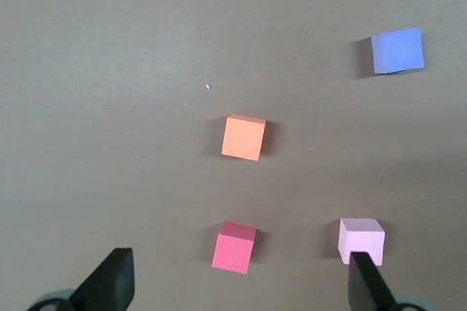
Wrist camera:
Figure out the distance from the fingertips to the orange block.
41.2 cm

